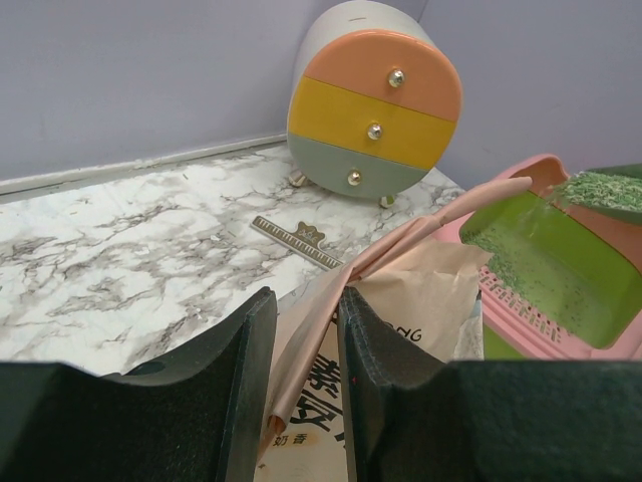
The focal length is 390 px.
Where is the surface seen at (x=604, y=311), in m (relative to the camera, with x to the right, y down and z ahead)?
(0.441, 0.103, 0.613)

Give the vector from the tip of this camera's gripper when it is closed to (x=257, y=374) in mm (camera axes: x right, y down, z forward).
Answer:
(-11, 15, -45)

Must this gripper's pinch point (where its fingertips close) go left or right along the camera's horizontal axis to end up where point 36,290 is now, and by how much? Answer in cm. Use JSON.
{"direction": "left", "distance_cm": 27.0}

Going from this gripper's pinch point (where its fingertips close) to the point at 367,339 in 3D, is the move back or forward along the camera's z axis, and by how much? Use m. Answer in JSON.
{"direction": "back", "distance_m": 0.058}

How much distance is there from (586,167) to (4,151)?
83.2 cm

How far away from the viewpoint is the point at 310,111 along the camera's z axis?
1.698 ft

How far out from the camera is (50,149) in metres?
0.47

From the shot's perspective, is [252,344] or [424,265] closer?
[252,344]

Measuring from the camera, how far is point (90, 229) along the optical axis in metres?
0.44

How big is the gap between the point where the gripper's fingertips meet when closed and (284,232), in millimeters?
381

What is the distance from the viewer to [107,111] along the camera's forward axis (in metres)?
0.49

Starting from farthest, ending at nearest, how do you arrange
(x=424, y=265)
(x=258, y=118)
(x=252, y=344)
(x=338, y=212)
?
(x=258, y=118), (x=338, y=212), (x=424, y=265), (x=252, y=344)

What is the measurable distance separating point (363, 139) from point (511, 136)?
34.6cm

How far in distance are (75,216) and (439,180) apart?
0.62 m

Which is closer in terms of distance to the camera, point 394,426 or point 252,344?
point 394,426

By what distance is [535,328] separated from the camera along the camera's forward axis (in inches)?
16.25

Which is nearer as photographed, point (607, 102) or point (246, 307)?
point (246, 307)

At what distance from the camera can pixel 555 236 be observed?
2.223 feet

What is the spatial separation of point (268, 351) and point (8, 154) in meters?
0.49

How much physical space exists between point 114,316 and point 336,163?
34.7cm

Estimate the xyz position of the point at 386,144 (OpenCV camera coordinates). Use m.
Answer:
(0.086, -0.142, 0.549)

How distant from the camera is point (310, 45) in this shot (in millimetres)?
521

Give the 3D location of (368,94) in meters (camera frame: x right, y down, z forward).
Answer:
(0.056, -0.194, 0.502)

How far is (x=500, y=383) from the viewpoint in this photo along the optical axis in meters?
0.03

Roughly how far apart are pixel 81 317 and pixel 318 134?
0.36m

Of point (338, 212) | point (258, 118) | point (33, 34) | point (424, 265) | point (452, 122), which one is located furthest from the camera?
point (258, 118)

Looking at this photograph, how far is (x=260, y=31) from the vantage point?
1.820ft
